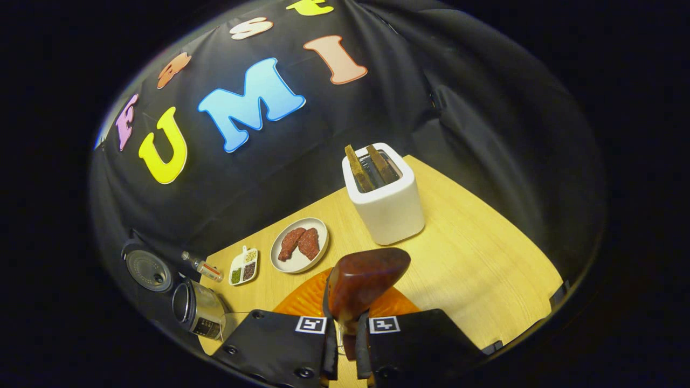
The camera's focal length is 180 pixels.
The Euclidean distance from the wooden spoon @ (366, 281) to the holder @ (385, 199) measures 21 cm.
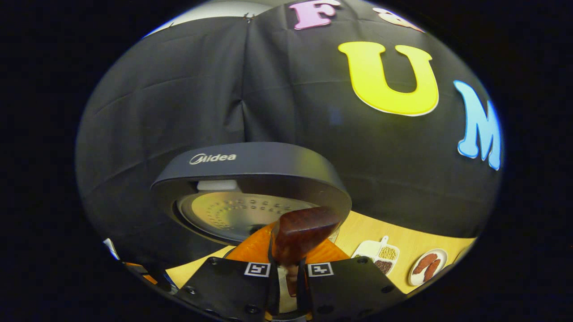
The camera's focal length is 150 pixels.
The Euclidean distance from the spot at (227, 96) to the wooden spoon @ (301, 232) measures 66 cm.
